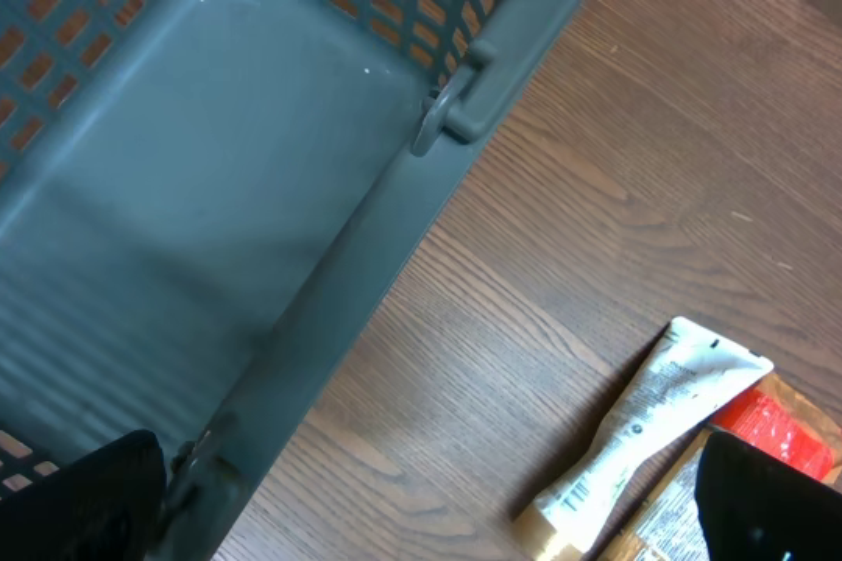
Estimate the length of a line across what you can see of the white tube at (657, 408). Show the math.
Physical size ≈ 18.5 cm
Edges: (545, 518), (728, 339)
Size in the image = √((728 − 545)² + (518 − 339)²) = 256 px
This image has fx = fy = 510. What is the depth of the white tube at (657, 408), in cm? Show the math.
Distance = focal length × physical size / size in the image = 510 × 18.5 / 256 = 36.9 cm
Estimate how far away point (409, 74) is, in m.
0.380
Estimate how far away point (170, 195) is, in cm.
36.0
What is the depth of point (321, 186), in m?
0.371
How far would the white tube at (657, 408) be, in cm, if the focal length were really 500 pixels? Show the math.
Distance = focal length × physical size / size in the image = 500 × 18.5 / 256 = 36.1 cm
